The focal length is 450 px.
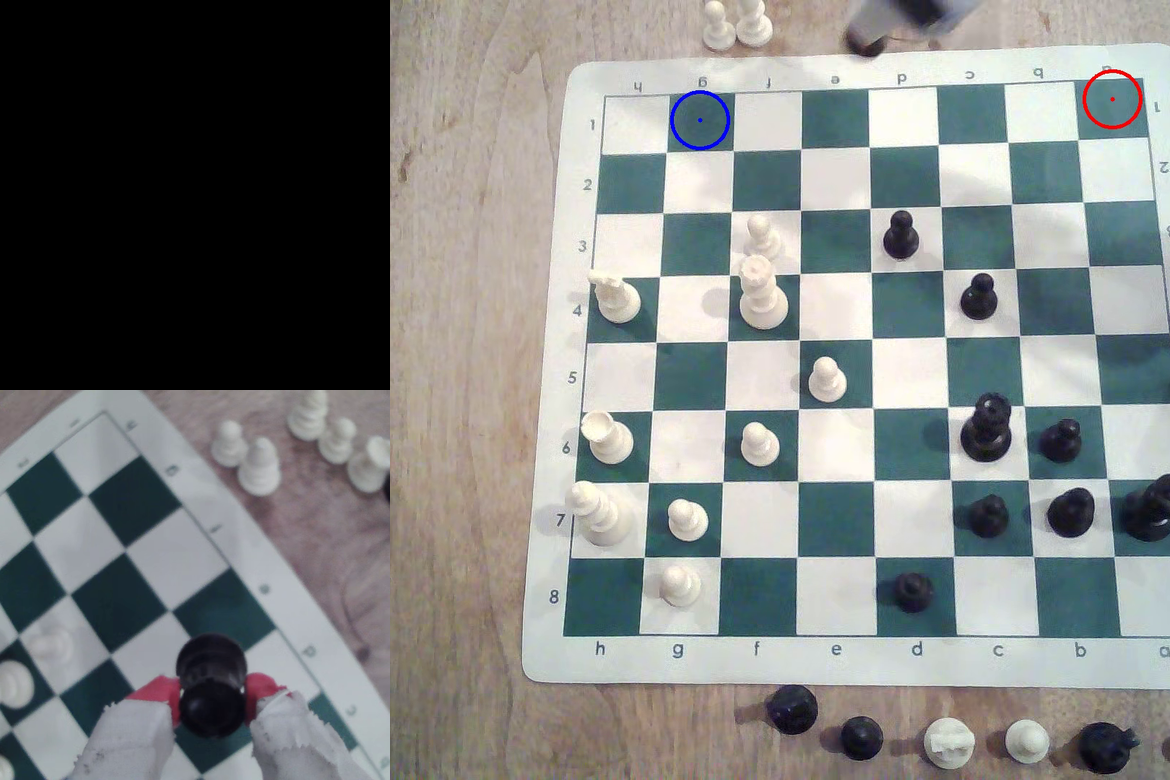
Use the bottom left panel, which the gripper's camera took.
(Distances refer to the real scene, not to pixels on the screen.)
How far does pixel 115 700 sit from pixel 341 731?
117 millimetres

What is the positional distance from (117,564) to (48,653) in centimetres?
5.8

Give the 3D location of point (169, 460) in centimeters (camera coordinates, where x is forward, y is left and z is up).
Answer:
(22.8, 1.3, 6.6)

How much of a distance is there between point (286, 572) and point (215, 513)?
46 millimetres

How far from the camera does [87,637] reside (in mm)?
221

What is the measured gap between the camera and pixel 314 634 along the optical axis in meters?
0.214

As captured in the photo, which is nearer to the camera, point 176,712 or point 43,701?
point 176,712

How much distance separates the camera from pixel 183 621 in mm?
219

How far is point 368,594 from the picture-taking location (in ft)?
0.704

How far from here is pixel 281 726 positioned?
0.089 meters

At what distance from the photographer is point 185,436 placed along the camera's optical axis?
0.230 meters

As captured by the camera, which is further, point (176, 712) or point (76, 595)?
point (76, 595)

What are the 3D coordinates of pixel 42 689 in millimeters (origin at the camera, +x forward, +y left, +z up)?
(220, 81, -56)

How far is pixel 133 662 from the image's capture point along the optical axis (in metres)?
0.218

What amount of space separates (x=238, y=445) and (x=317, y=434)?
0.045 metres

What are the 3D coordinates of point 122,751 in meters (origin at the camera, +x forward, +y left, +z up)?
(0.086, 0.015, -0.035)

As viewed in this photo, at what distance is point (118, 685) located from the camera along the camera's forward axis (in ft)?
0.713

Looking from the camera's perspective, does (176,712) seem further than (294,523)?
No

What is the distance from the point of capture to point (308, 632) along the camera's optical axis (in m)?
0.214

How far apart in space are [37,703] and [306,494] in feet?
0.592

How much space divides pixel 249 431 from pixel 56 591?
13.3 cm
